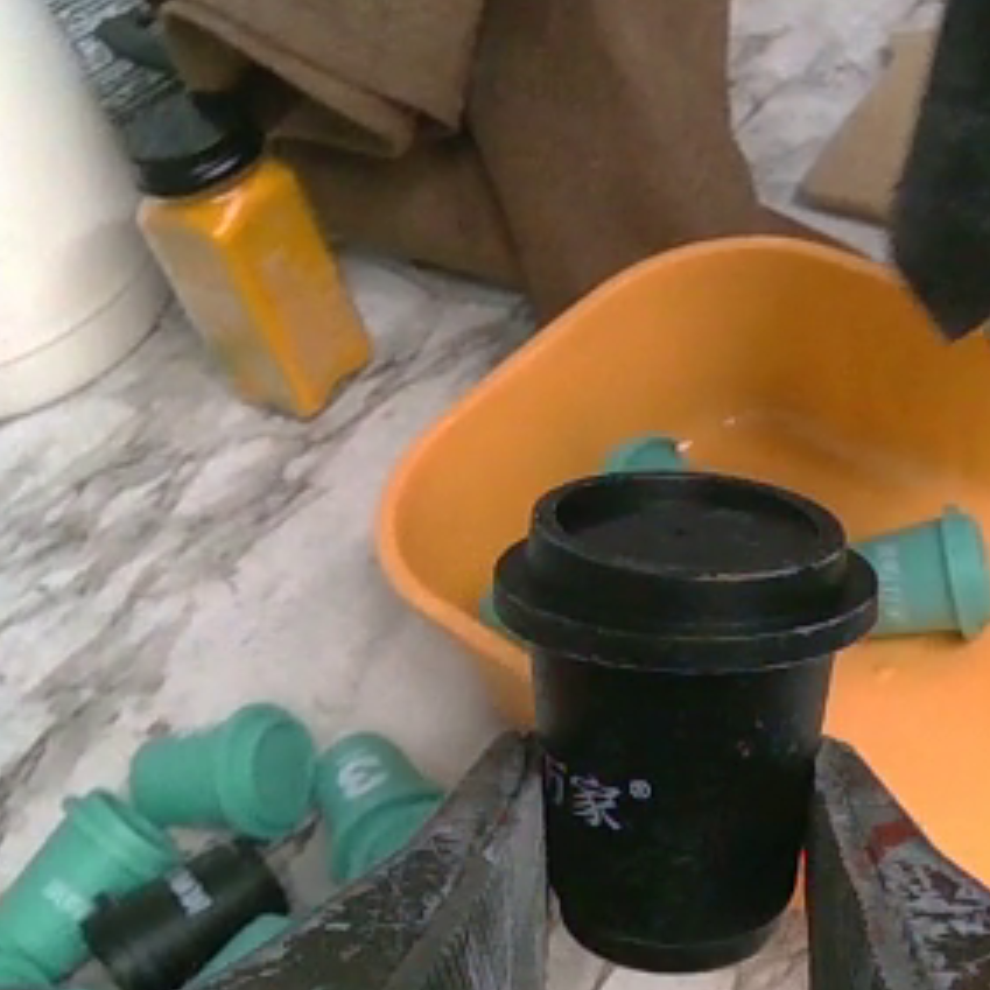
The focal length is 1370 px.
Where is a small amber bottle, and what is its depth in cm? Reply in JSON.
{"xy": [225, 215], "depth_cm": 43.2}
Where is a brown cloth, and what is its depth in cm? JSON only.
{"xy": [474, 40], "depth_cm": 43.3}
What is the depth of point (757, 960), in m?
0.33
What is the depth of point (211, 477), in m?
0.48
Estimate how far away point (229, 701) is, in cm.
41.1
